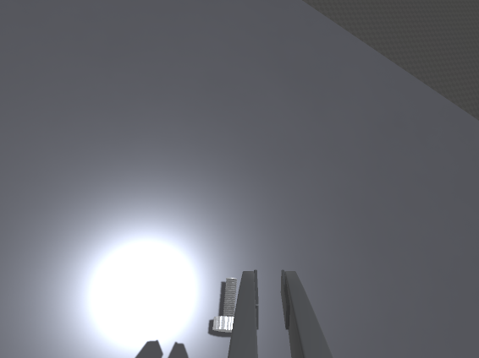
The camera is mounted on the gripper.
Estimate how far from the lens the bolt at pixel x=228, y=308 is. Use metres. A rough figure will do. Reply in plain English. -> 0.29 m or so.
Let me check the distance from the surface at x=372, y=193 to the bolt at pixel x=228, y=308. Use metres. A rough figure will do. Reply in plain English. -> ~0.17 m
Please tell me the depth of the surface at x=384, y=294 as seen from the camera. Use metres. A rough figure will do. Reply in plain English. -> Maybe 0.35 m.
